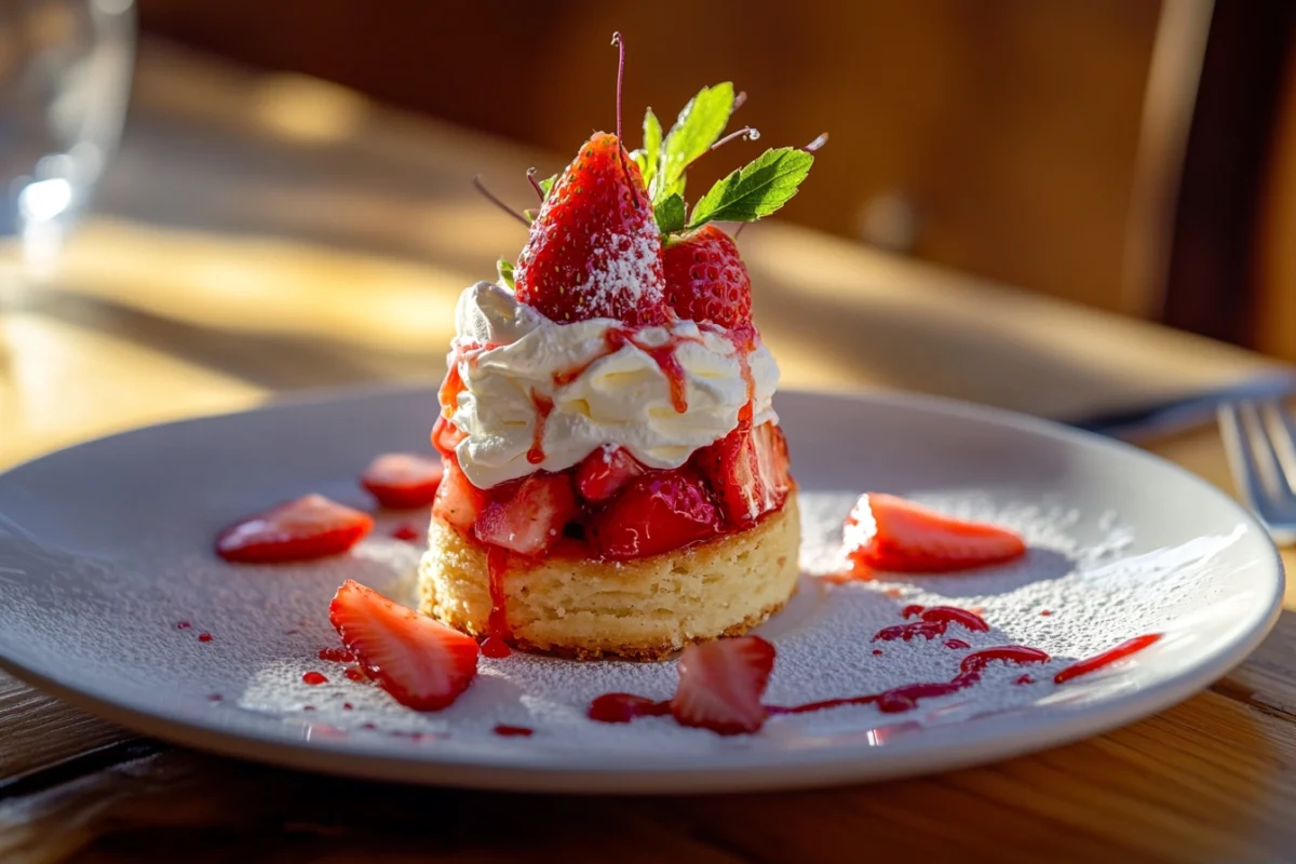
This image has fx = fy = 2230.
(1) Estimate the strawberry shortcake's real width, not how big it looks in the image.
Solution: 6.5cm
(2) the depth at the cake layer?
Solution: 42.3cm
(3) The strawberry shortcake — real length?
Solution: 11.1cm
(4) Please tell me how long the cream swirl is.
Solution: 5.8cm
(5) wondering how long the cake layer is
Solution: 7.2cm
